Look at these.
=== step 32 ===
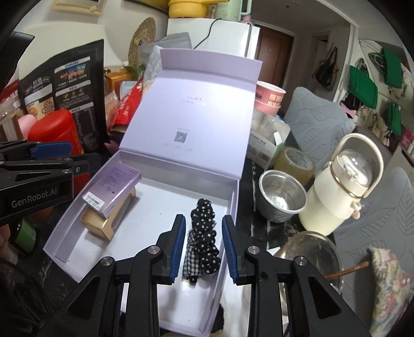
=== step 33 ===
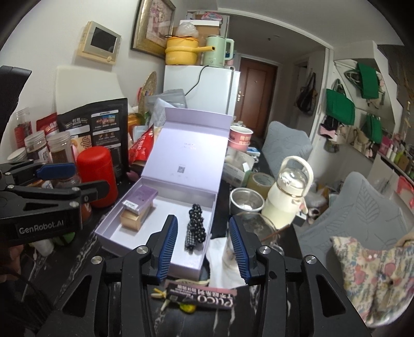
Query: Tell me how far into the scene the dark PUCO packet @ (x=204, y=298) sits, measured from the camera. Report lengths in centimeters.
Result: Around 20.1 cm.
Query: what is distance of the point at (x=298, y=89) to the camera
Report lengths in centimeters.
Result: Around 215.8 cm.
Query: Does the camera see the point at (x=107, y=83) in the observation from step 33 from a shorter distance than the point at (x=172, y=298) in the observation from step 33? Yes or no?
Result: No.
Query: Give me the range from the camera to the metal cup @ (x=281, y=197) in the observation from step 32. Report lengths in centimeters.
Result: Around 28.8 cm.
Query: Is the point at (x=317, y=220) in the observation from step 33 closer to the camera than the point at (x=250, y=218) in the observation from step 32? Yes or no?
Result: No.
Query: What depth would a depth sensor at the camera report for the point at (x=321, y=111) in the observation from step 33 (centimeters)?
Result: Around 136.0 cm.
